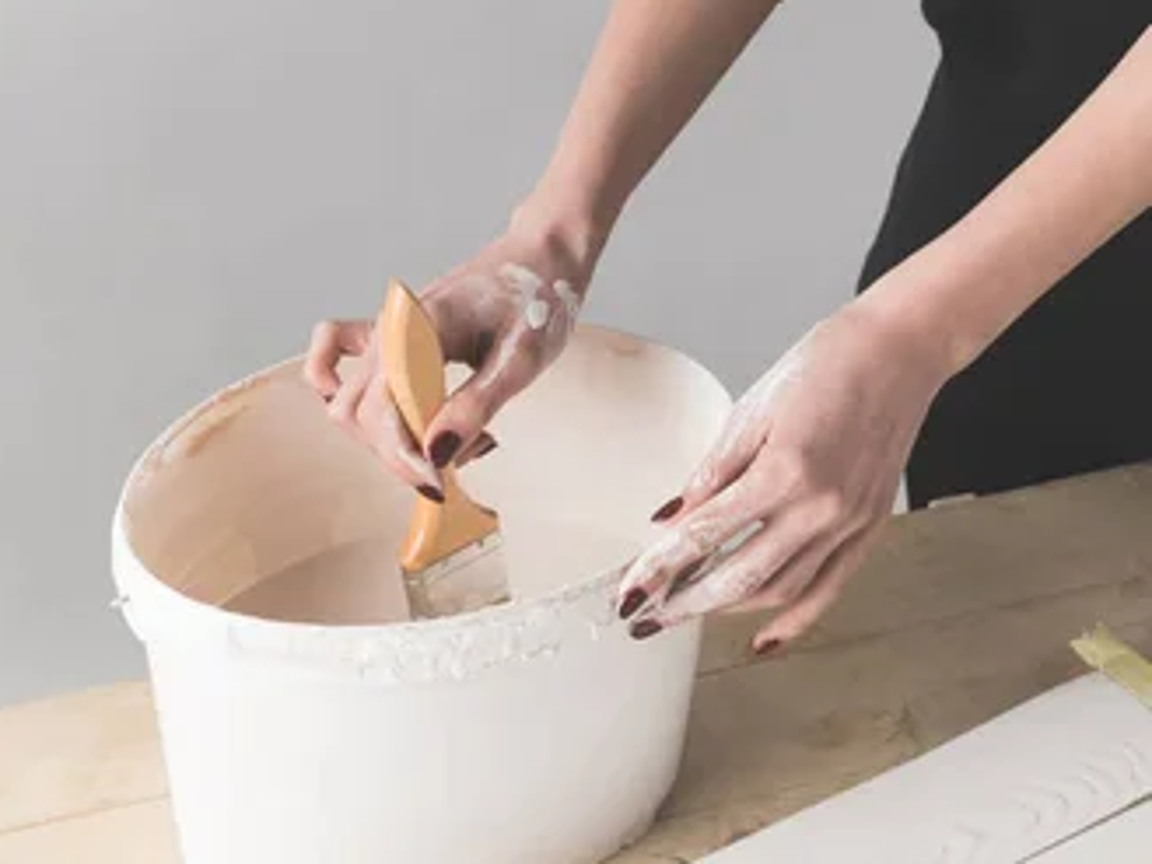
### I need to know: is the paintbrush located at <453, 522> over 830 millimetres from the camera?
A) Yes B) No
A

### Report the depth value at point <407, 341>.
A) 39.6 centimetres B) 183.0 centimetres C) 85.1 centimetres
B

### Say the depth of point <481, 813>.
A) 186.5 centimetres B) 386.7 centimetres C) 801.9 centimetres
A

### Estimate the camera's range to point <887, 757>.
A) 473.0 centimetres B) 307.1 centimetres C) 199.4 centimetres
C

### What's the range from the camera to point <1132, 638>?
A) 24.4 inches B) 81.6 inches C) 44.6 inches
B

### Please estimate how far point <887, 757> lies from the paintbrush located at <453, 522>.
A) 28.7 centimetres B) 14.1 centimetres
A

